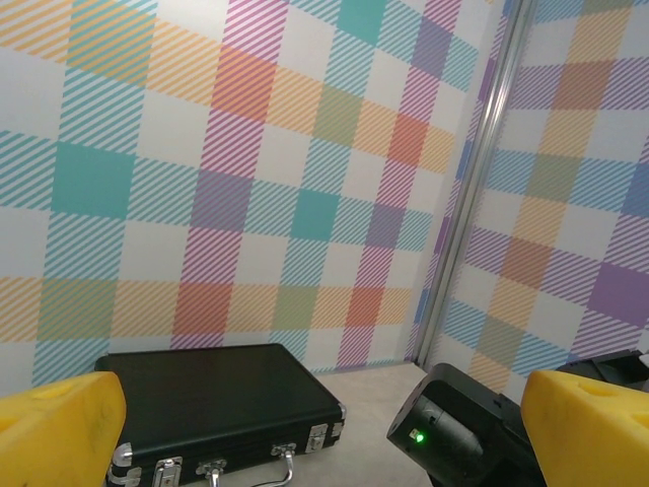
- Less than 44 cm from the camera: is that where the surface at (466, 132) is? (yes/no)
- No.
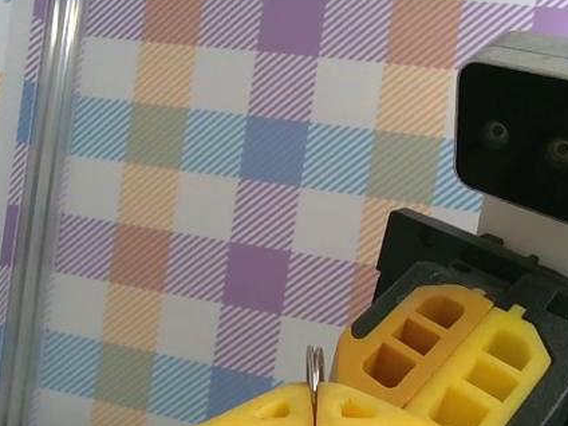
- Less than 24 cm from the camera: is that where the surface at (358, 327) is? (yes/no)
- Yes.
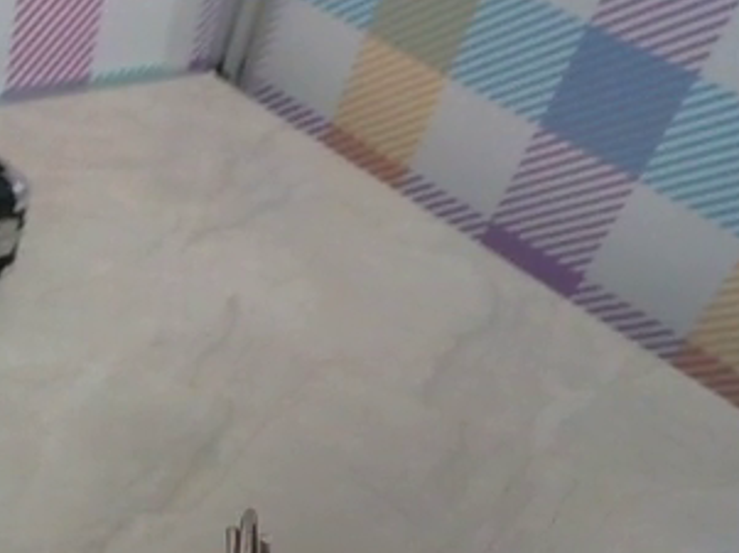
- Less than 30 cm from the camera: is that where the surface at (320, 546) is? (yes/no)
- No.
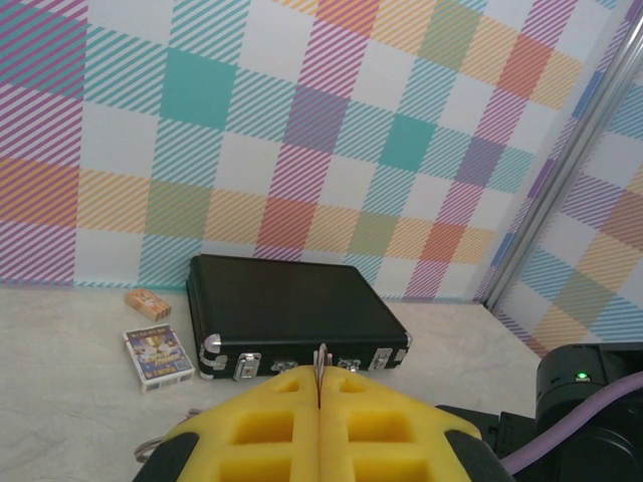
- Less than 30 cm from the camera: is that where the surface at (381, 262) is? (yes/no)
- No.
